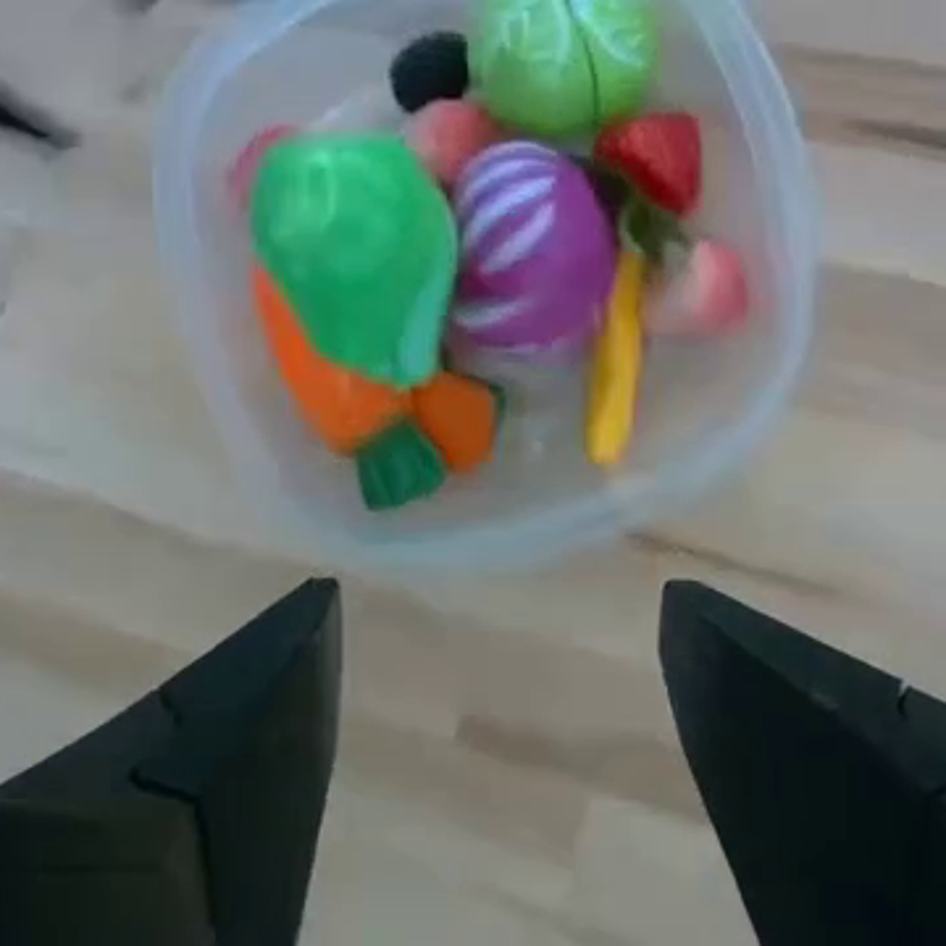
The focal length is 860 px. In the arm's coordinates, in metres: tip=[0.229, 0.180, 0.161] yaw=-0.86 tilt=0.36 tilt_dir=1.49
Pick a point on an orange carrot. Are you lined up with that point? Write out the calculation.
Orange carrot: at (371, 405)
Where the gripper would land: (611, 481)
Offset right in the image ≈ -0.066 m
Offset up in the image ≈ 0.024 m
Image right, in the arm's axes = (cos(yaw), sin(yaw)) = (cos(-0.86), sin(-0.86)) = (0.652, -0.758)
Image up, in the arm's axes = (-sin(yaw), cos(yaw)) = (0.758, 0.652)
Move = offset right × image right + offset up × image up = -0.066 × (0.652, -0.758) + 0.024 × (0.758, 0.652) = (-0.025, 0.066) m
Target = tip + move = (0.229, 0.180) + (-0.025, 0.066) = (0.204, 0.246) m
Length of the move = √((-0.025)² + 0.066²) = 0.071 m
Lined up (within 0.02 m)? 0.071 ≥ 0.02, so no
